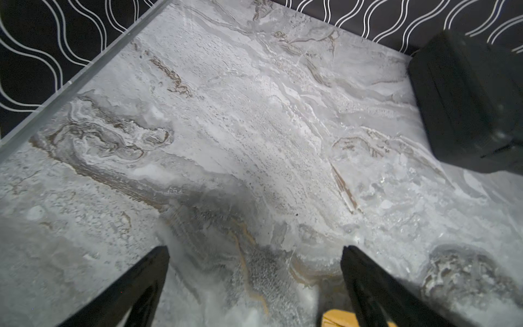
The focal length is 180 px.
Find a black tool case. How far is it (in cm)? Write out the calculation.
Location: (465, 74)
Edges: (465, 36), (465, 167)
Size in pixels = 167 − 36 = 131 px
True size ≈ 18.1 cm
Distance = focal length × true size ÷ size in pixels = 180 × 18.1 ÷ 131 = 24.9 cm
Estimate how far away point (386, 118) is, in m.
0.253
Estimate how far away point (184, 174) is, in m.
0.169
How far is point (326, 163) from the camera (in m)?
0.203
